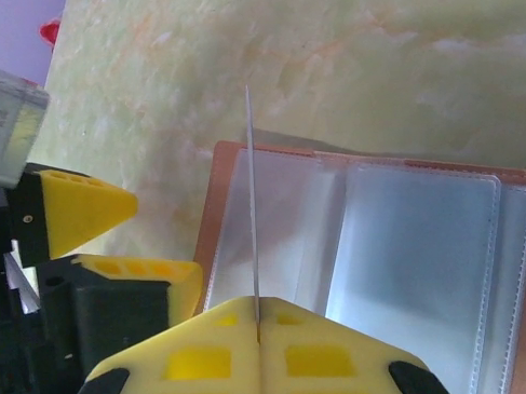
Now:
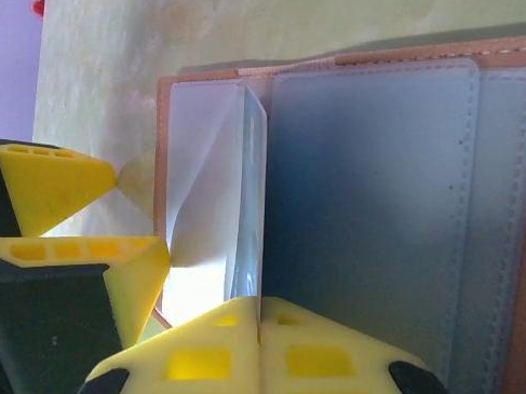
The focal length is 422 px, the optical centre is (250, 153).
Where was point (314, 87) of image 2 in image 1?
[377, 175]
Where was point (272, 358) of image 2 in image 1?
on the gripper
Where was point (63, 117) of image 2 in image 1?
[80, 144]
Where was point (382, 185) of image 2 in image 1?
[427, 246]
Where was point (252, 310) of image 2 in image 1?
on the gripper
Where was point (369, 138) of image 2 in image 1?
[419, 216]
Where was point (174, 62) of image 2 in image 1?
[238, 127]
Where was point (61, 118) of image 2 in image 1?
[77, 144]
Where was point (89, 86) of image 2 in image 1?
[123, 124]
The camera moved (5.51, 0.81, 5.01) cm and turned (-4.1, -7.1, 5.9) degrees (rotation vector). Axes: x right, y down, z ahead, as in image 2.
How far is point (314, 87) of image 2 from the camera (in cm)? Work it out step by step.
Match in image 1: (377, 175)
Lens distortion: small
Corrected for the turn = (377, 175) rotated by (4.1, 7.1, -5.9) degrees = (437, 129)
Disparity in x = 437 - 314 = 123 px
Pixels from centre = 437 - 250 = 187 px
Depth = (focal length * move right - pixels from centre * move ahead) / disparity = (422 * 5.51 - 187 * 5.01) / 123 = (2325.22 - 936.87) / 123 = 1388.35 / 123 = 11.3 cm
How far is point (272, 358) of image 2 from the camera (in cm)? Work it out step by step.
Match in image 1: it moves with the camera, so can't triangulate
Depth by eye ≈ 6.6 cm
